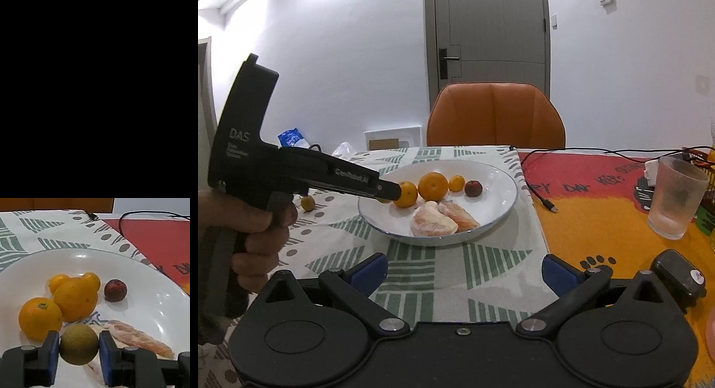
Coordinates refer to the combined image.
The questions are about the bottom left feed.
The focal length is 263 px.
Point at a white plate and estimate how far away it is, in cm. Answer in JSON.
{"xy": [175, 300], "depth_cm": 27.0}
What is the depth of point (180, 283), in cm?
37.3
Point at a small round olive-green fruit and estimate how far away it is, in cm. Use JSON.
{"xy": [79, 343], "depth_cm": 13.2}
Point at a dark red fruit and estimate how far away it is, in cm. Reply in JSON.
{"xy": [115, 289], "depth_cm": 28.4}
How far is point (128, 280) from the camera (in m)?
0.303
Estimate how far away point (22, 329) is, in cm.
21.8
